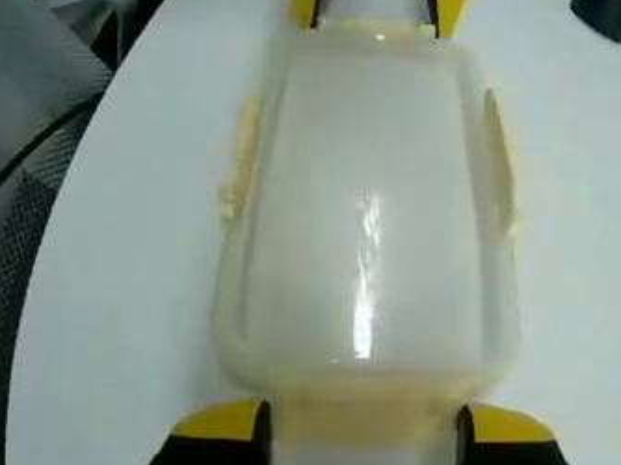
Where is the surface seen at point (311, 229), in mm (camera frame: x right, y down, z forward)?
(0, -1, 157)

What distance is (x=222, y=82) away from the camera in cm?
19.5

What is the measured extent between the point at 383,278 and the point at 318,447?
68 mm

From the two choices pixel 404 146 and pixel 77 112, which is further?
pixel 77 112

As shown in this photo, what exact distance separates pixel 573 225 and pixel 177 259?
0.177 metres

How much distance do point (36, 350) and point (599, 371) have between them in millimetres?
245

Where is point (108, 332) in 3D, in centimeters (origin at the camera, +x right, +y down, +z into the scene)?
(-8.4, 4.1, 14.4)

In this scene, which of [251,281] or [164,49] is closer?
[251,281]

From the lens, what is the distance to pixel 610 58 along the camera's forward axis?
204mm

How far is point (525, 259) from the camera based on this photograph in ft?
0.486

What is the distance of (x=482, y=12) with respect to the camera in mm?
219

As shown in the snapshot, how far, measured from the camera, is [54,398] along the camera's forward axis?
5.18 inches

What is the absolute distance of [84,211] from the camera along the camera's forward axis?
16.7cm

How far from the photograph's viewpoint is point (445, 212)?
15.7cm

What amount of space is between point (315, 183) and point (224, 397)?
3.70 inches

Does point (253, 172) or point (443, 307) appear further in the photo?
point (253, 172)

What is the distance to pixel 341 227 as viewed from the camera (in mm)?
157

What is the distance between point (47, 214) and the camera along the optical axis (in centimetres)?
18.8

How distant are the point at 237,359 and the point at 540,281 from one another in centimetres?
12.6

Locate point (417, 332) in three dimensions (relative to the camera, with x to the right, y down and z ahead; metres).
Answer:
(0.039, 0.037, 0.138)

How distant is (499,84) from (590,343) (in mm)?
145
